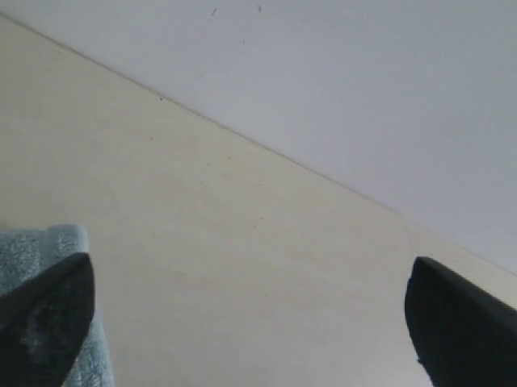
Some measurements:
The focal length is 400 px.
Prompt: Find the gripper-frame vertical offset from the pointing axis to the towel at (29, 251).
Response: 4.6 centimetres down

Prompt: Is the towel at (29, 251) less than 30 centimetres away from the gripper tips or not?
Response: Yep

